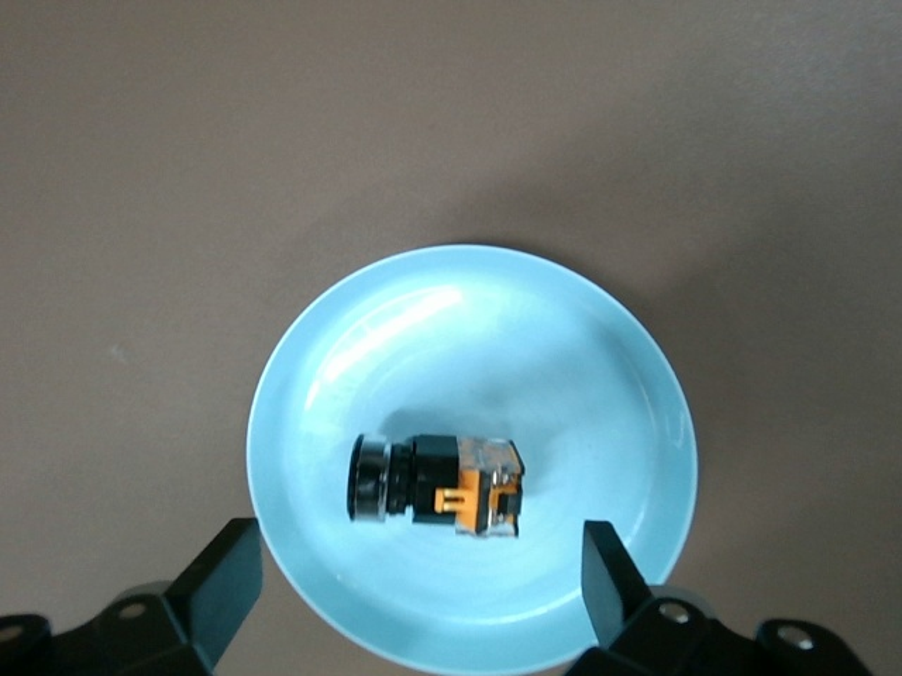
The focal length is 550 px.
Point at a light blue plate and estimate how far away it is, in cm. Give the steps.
Position in the image: (481, 341)
Opposite edges: (308, 603), (630, 314)
Apparent size = sqrt((630 - 308)**2 + (603 - 314)**2) = 433 px
True size ~ 18.4 cm
Distance = focal length * true size / apparent size = 550 * 18.4 / 433 = 23.4 cm
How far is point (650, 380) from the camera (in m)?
0.217
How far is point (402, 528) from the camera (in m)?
0.243
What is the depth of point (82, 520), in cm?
26.7
